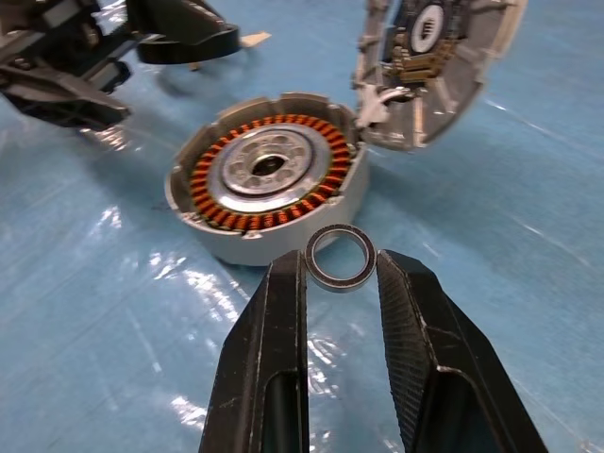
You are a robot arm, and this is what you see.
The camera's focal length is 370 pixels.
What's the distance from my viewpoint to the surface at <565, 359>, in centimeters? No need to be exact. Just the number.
13
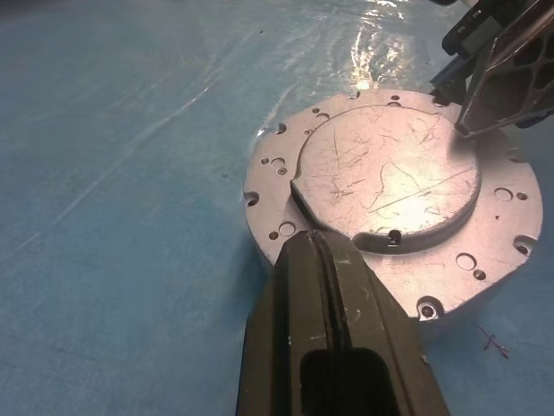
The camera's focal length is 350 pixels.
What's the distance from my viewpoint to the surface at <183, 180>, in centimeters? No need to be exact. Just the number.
18
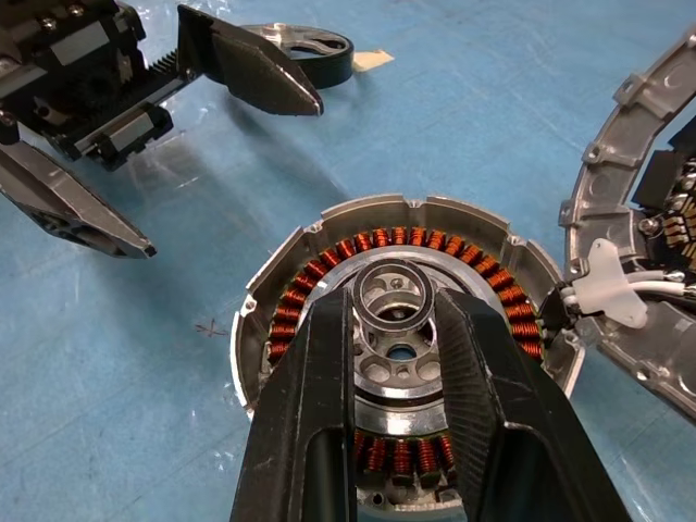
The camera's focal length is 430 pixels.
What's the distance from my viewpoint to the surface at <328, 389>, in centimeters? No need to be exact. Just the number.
7
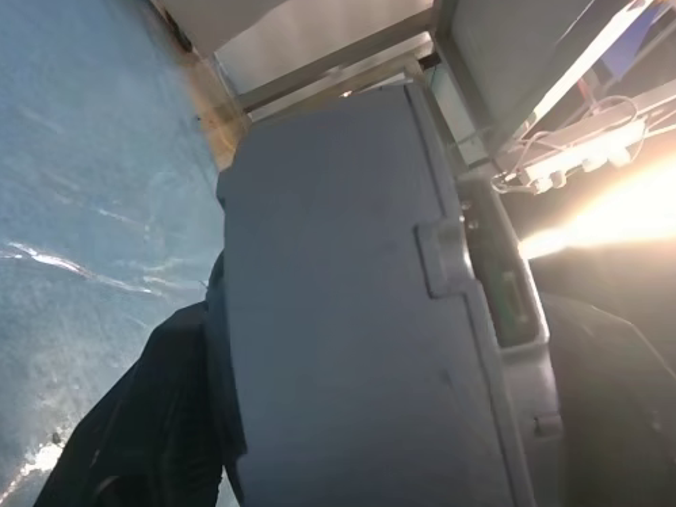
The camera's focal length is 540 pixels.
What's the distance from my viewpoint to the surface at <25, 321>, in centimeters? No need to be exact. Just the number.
16
